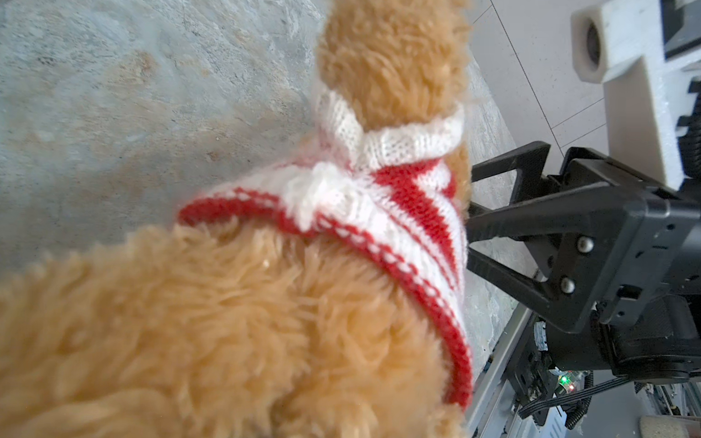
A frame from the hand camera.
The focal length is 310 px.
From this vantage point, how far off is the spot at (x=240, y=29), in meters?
about 0.263 m
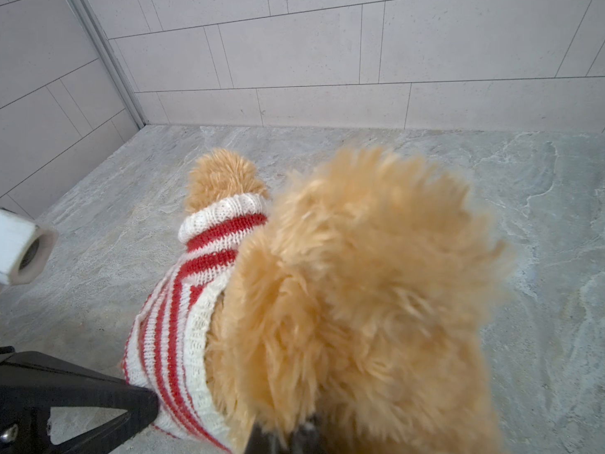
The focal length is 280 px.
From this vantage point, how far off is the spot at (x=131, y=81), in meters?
about 0.749 m
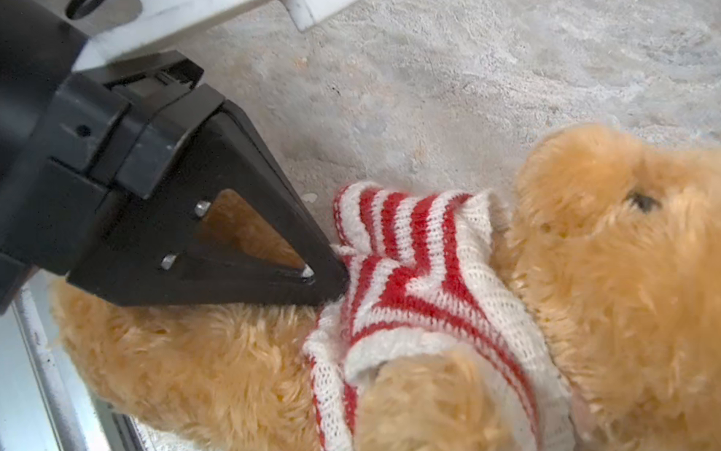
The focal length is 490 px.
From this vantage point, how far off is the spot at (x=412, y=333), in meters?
about 0.134 m
